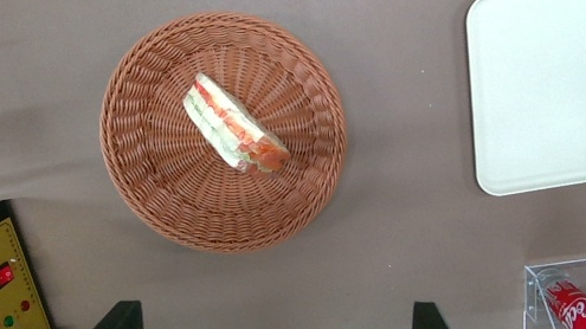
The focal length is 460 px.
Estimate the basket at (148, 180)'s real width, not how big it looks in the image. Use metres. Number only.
0.293
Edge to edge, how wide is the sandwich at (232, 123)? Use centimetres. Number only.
5.2
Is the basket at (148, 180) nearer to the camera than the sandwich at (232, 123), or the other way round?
sandwich
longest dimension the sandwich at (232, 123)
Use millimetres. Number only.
145
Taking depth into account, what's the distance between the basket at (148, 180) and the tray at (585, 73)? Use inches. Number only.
22.9
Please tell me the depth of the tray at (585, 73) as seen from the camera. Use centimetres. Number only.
59.1
